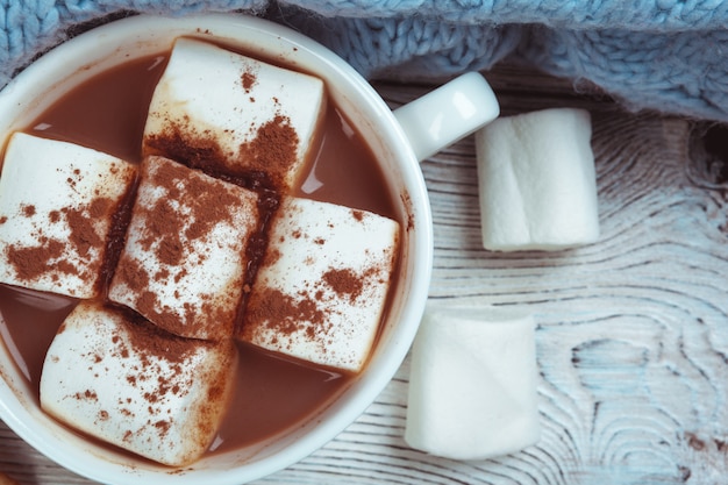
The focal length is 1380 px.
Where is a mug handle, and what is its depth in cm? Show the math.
Position in the image: (448, 114)
Endpoints: (406, 135), (492, 90)
Apparent span = sqrt((492 - 406)^2 + (135 - 90)^2) = 97 px
Physical span ≈ 1.9 cm
Distance = focal length * physical span / apparent span = 1380 * 1.9 / 97 = 27.0 cm
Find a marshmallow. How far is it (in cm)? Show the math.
Position in the image: (136, 385)
Endpoints: (48, 355), (222, 413)
Apparent span = sqrt((222 - 48)^2 + (413 - 355)^2) = 183 px
Physical span ≈ 3.6 cm
Distance = focal length * physical span / apparent span = 1380 * 3.6 / 183 = 27.1 cm
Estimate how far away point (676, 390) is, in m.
0.320
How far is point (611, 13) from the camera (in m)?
0.267
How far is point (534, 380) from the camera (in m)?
0.308
